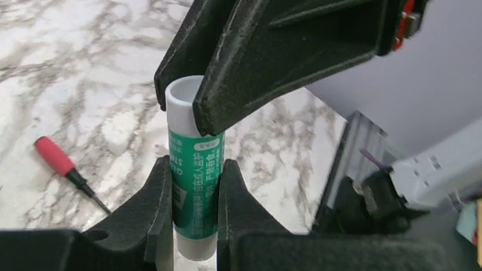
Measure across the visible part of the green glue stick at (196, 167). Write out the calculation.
Actual size ≈ 1.7 cm
Endpoints: (171, 169), (222, 166)
Size in pixels = √((222 − 171)² + (169 − 166)²) = 51 px
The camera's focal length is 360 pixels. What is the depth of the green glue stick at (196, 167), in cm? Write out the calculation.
Distance from the camera = focal length × actual size ÷ size in pixels = 360 × 1.7 ÷ 51 = 12.0 cm
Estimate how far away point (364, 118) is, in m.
0.825
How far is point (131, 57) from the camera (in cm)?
61.9
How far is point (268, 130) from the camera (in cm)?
66.9
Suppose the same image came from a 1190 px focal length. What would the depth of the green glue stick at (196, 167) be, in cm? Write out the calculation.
Distance from the camera = focal length × actual size ÷ size in pixels = 1190 × 1.7 ÷ 51 = 39.7 cm
